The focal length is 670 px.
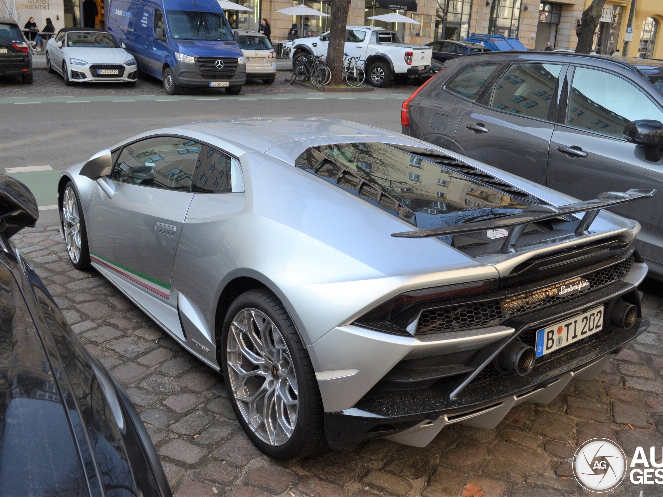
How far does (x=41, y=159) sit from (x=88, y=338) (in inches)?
223

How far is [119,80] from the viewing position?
1737 cm

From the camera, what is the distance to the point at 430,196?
10.2 ft

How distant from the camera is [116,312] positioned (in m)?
4.39

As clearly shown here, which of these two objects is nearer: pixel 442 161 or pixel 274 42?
pixel 442 161

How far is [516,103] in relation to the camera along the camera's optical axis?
18.0ft

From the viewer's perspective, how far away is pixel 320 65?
2119 cm

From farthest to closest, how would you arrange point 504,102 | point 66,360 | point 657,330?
point 504,102
point 657,330
point 66,360

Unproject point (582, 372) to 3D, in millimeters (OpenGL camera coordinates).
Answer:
(1126, -555, -2980)

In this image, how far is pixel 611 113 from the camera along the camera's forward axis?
4.85 metres

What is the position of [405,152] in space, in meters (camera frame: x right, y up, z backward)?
(0.40, 0.52, -3.63)

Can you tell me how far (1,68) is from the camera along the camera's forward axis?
54.8 ft

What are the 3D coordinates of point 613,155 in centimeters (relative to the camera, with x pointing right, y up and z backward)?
(198, 65, -468)

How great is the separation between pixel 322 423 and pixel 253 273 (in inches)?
26.3

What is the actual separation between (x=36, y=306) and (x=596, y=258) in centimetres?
228

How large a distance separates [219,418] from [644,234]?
10.3ft

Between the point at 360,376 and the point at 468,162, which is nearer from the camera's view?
the point at 360,376

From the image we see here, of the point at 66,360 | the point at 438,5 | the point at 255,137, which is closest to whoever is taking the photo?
the point at 66,360

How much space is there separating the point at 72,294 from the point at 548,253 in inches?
131

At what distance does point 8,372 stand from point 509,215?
210 cm

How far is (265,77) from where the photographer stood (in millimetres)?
20621

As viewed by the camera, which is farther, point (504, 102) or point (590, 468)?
point (504, 102)

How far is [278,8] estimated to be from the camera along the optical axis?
1267 inches
